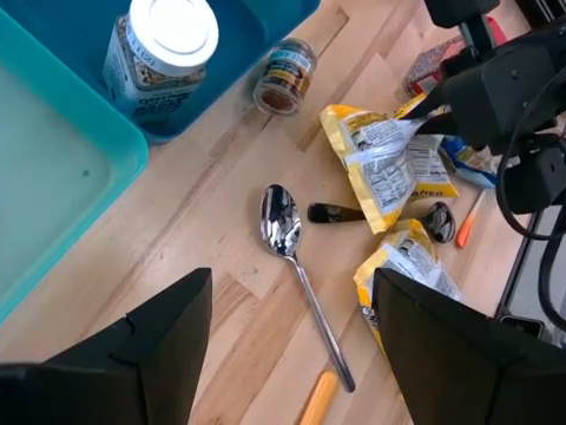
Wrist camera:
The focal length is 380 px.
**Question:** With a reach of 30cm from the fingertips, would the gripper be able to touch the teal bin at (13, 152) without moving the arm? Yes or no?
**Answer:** Yes

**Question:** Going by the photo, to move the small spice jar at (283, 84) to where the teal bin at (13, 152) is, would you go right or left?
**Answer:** Left

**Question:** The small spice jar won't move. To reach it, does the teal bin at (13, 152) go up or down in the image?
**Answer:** Up

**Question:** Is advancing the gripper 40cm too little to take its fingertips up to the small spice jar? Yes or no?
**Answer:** No

